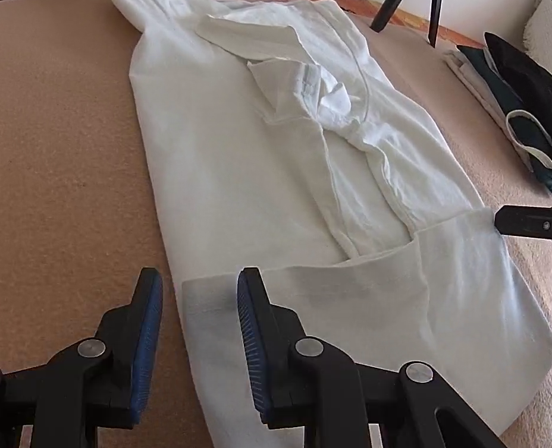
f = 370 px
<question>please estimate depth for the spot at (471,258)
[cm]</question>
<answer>20.5 centimeters.</answer>
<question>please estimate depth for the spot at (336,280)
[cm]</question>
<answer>17.4 centimeters.</answer>
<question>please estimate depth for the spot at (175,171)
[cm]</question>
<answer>17.2 centimeters.</answer>
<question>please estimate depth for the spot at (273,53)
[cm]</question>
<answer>23.4 centimeters.</answer>
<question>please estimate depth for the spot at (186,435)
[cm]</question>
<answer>12.0 centimeters.</answer>
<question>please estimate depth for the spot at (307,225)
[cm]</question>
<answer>18.1 centimeters.</answer>
